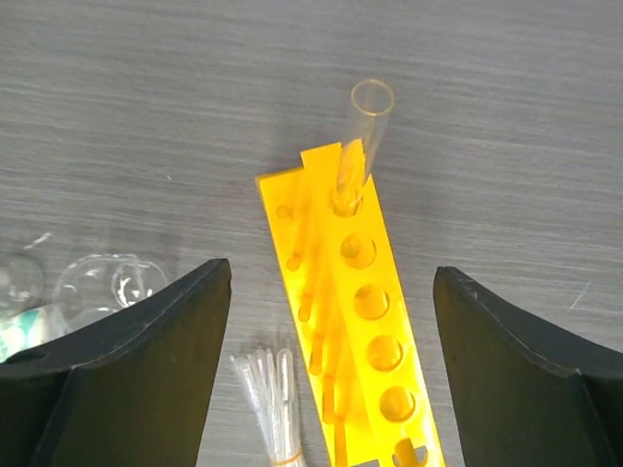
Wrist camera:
> Is the separation between point (543,156) and the camera under 30 inches? Return a boolean.
True
> What distance is point (413,156) from the camera at? Say it as you would aloud.
Fifteen inches.
> Range to point (340,18)? Say it as you would aloud.
Fifteen inches.
> Give me the range from the camera to point (103,25). Say it as you would aloud.
Fifteen inches.
> Tell me how far into the scene point (313,402) sits, measured from the camera. Say it as you would aloud.
Fifteen inches.
> Which of point (453,329) and point (115,371) is at the front, depth-wise?
Point (115,371).
> Q: distance between point (340,18) and point (453,329)? Say it as you would aloud.
Twelve inches.
